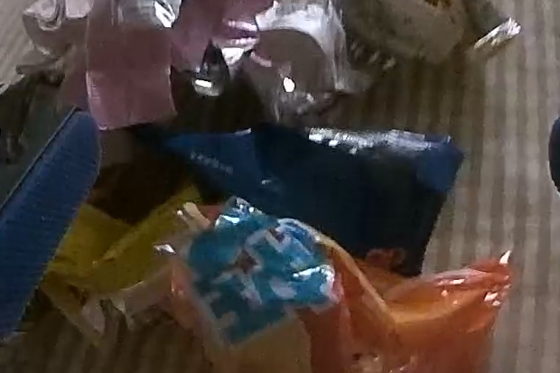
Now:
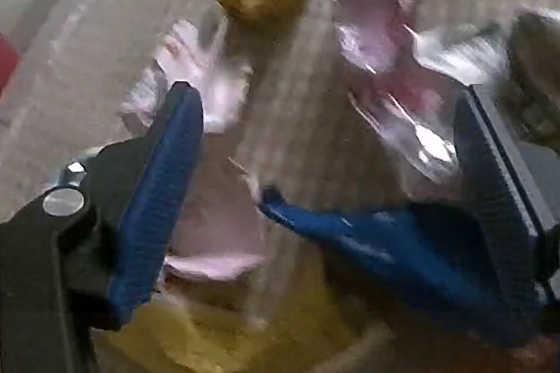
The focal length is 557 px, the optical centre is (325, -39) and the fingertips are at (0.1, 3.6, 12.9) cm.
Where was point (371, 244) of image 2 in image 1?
[217, 158]
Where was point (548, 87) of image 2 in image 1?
[380, 35]
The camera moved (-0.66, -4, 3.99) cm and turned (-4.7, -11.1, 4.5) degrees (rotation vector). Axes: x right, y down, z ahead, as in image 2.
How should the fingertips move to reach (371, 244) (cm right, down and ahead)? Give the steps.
Match in image 1: (217, 158)
Lens distortion: too large to triangulate
Depth by eye: about 15.8 cm
Right of the camera: about 1.5 cm
Down from the camera: about 8.9 cm
From the fingertips = (right, down, depth) - fingertips = (1.5, 8.9, 15.8) - (0.1, 3.6, 12.9) = (1.4, 5.3, 2.9) cm
Is that point where the fingertips would close? no
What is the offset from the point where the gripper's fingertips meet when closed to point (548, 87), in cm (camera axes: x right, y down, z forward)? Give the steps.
Match in image 1: (380, 35)
Lens distortion: too large to triangulate
Depth by eye: about 19.4 cm
Right of the camera: about 8.4 cm
Down from the camera: about 4.7 cm
From the fingertips = (right, down, depth) - fingertips = (8.4, 4.7, 19.4) - (0.1, 3.6, 12.9) = (8.3, 1.1, 6.5) cm
Is that point where the fingertips would close? no
